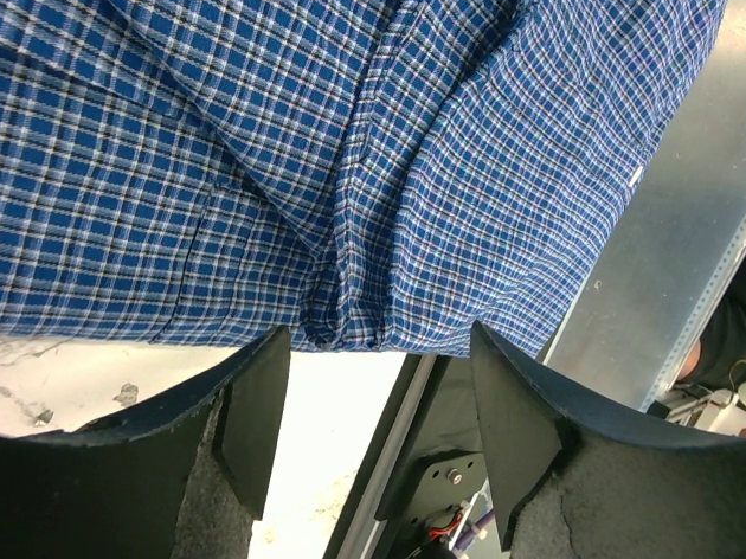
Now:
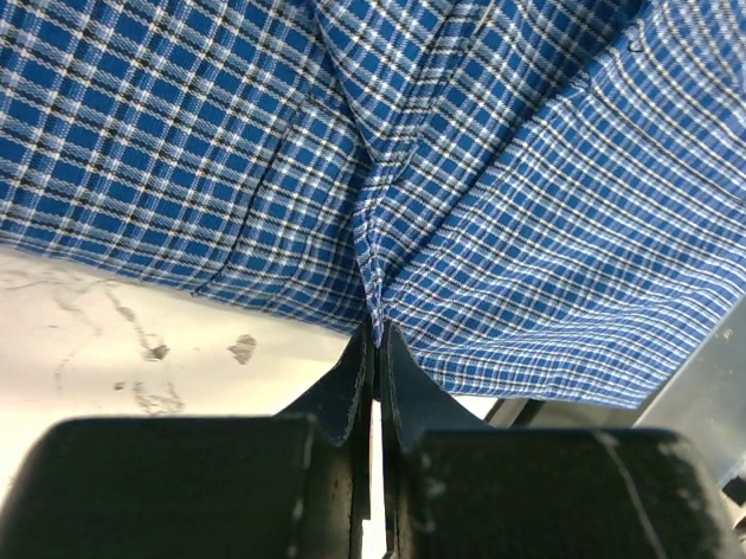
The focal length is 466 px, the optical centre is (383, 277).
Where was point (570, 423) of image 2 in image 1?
[471, 391]
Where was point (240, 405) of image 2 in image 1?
hidden
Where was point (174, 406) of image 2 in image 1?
hidden
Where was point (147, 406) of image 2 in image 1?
hidden
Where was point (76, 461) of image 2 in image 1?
on the gripper
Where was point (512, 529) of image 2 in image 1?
on the gripper
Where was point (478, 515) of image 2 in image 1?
on the gripper
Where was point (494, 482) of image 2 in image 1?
on the gripper
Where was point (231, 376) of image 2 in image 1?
hidden
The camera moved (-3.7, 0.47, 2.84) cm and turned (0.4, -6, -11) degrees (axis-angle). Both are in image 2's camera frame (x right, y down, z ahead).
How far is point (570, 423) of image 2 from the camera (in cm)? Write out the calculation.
Match in image 1: (471, 391)
Lens distortion: small
Without the rotation = (471, 391) rotated by (-0.4, 6, 11) degrees = (498, 417)
Parallax in x = 498 − 570 = -72 px
Pixels from centre = 498 − 383 = 115 px
Depth = (focal length × move right − pixels from centre × move ahead) ÷ parallax = (466 × (-3.7) − 115 × 2.84) ÷ (-72) = (-1724.2 − 326.6) ÷ (-72) = -2050.8 ÷ (-72) = 28.5 cm
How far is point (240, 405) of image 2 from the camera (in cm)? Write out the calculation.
Match in image 1: hidden, so can't triangulate
Estimated depth ≈ 15.8 cm
